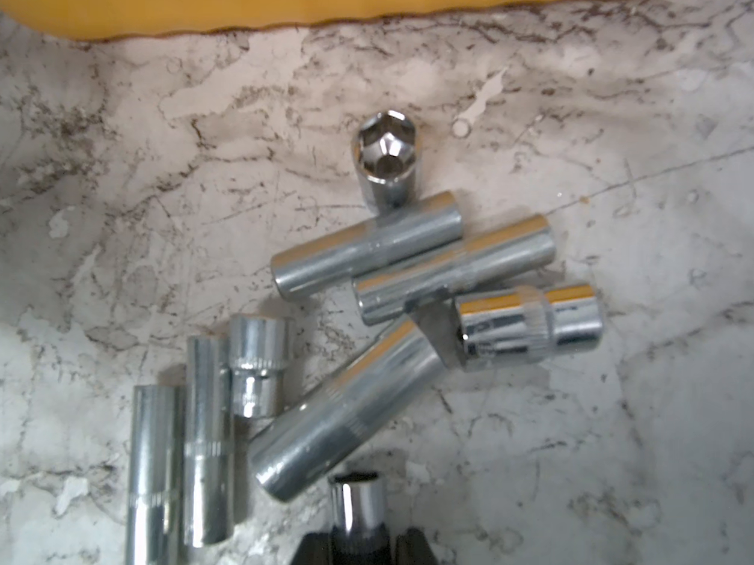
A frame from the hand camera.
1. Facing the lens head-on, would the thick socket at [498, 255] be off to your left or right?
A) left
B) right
A
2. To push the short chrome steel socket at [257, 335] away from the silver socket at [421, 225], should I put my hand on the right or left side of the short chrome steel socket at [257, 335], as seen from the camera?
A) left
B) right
B
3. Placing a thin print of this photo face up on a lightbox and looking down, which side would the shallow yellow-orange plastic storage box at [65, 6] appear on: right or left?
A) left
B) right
A
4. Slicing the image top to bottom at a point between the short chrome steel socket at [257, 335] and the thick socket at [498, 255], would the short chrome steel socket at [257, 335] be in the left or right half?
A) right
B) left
B
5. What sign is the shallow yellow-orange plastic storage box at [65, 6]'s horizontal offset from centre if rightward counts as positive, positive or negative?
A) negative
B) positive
A
